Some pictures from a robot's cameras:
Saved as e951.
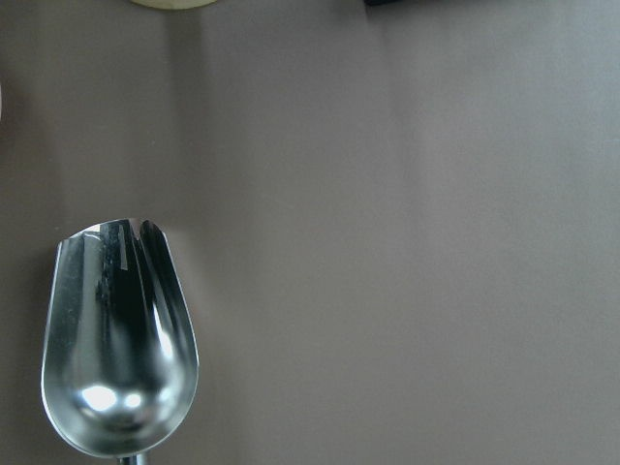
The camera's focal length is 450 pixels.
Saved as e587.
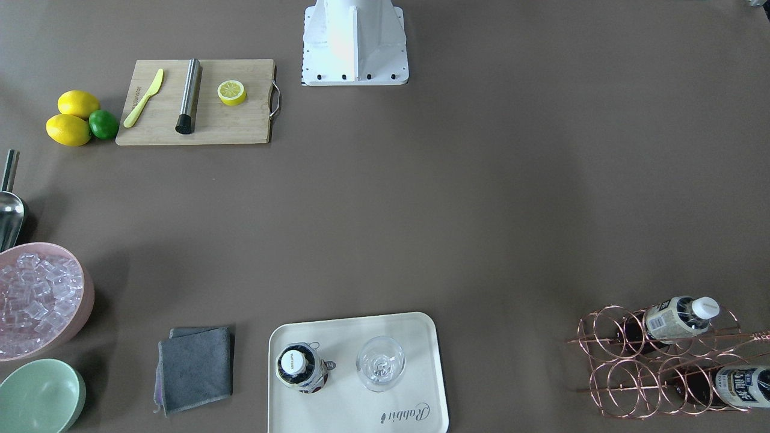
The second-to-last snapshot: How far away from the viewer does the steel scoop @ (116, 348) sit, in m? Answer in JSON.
{"result_m": 0.29}
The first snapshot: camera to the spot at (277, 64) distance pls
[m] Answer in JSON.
{"result_m": 0.31}
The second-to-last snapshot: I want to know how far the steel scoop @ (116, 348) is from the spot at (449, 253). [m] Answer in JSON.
{"result_m": 0.24}
